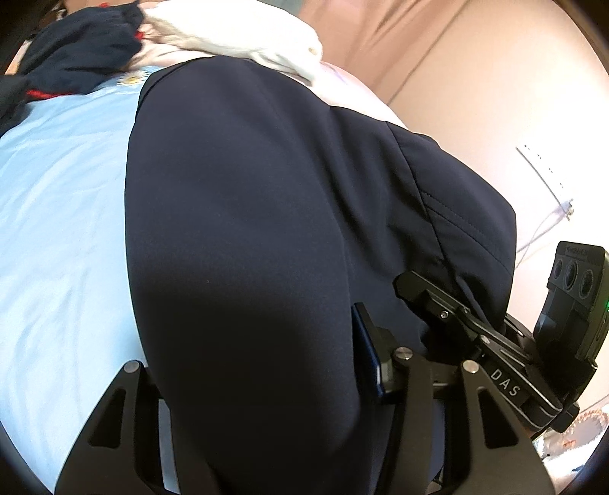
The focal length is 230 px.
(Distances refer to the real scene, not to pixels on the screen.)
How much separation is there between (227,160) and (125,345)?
0.131 metres

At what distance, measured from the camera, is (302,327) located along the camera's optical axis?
78 mm

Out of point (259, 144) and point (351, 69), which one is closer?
point (259, 144)

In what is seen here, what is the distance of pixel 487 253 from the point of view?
125mm

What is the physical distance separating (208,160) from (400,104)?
1.509 meters

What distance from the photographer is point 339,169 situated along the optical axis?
0.478 feet

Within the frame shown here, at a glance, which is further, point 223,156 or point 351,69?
point 351,69

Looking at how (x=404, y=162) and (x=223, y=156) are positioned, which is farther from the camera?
(x=404, y=162)

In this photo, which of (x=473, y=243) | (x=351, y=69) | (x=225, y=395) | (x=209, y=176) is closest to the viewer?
(x=225, y=395)

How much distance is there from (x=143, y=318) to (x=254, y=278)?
0.041m

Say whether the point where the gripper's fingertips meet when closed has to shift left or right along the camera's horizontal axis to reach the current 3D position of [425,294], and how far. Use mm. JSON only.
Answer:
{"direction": "right", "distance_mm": 75}

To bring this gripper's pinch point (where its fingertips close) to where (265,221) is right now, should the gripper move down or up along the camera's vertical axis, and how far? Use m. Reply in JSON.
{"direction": "up", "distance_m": 0.046}

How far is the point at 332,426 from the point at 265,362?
0.034 m

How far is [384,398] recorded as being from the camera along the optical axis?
0.210ft

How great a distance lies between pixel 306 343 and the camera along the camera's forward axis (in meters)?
0.076

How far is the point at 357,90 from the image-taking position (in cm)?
61.0

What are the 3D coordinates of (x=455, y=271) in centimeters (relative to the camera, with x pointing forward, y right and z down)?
(13.7, 10.2, 1.4)

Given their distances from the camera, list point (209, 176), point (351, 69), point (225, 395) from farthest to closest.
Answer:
point (351, 69) → point (209, 176) → point (225, 395)

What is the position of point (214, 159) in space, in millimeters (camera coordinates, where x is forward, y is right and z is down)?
(88, -37, -38)

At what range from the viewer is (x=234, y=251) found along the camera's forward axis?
78 mm

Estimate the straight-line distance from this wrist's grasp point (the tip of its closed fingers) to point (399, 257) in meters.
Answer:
0.073

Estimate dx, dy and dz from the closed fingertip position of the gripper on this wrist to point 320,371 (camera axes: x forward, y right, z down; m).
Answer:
(-0.057, 0.006, 0.006)

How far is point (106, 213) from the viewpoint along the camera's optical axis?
0.152m

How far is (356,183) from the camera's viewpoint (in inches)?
5.83

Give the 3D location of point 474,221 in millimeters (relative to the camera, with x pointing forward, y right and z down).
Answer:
(129, 115, -20)

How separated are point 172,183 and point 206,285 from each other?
0.139 feet
